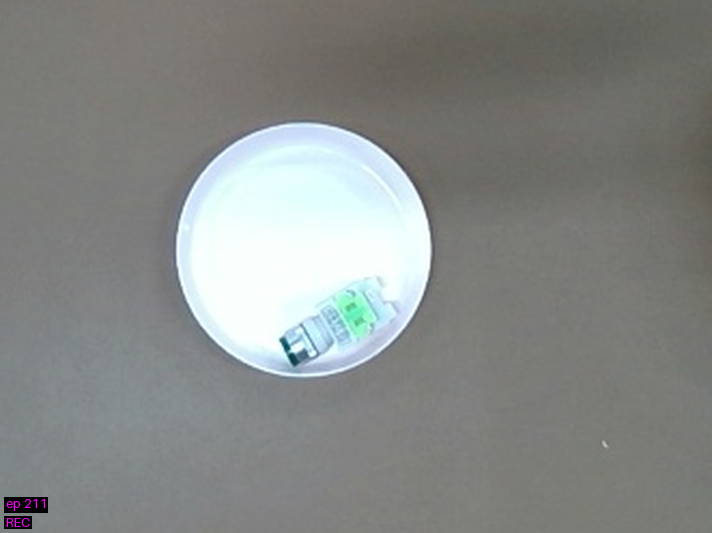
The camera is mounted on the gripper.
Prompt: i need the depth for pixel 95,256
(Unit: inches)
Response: 23.9

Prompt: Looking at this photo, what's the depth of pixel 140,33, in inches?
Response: 24.4

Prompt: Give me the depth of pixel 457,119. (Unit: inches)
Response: 25.1

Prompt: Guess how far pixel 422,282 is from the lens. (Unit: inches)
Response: 24.0

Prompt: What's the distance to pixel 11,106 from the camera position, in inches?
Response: 24.0

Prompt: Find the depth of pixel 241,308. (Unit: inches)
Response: 24.0

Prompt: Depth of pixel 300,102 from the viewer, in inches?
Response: 24.7

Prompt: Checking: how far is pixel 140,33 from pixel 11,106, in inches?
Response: 4.4

